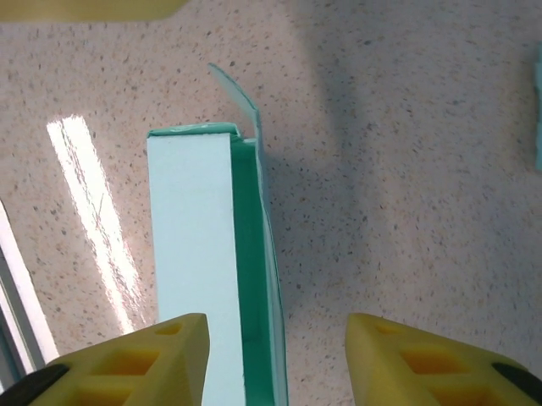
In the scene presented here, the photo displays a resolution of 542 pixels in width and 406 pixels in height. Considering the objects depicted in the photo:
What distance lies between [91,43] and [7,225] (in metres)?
0.146

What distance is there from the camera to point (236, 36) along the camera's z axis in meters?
0.246

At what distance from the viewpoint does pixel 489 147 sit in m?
0.266

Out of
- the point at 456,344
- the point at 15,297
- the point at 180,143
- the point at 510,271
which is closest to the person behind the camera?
the point at 456,344

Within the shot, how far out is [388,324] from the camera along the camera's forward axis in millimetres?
81

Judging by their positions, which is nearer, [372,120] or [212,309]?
[212,309]

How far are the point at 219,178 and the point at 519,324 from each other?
0.947 feet

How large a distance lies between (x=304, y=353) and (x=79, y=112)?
250mm

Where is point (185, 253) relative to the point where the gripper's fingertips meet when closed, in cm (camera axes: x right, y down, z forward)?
(-4.0, -1.3, 5.7)

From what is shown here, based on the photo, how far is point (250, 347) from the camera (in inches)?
9.87

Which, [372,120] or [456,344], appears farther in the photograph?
[372,120]

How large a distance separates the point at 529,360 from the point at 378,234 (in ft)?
0.569

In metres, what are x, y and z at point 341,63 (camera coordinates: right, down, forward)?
(0.053, -0.110, 0.253)

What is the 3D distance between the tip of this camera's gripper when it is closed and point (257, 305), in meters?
0.169

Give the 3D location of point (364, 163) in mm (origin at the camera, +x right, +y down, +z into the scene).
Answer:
(72, -33, 259)

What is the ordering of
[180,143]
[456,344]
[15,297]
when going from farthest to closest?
[15,297]
[180,143]
[456,344]

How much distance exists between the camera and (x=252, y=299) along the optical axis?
0.838ft

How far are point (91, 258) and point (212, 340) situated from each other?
0.475 ft

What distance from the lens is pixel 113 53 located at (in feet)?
0.785

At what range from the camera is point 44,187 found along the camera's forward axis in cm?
24.1

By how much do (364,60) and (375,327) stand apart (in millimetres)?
231

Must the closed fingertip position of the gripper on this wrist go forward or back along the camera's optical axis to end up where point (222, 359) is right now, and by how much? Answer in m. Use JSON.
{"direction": "forward", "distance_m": 0.059}

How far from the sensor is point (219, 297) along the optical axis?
150 mm

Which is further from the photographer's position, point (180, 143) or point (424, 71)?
point (424, 71)

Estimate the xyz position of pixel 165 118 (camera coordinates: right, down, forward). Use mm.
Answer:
(-79, -65, 245)

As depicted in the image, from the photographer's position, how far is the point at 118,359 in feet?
0.231

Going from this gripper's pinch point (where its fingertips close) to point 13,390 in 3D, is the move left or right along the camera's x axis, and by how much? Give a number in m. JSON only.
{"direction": "left", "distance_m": 0.046}
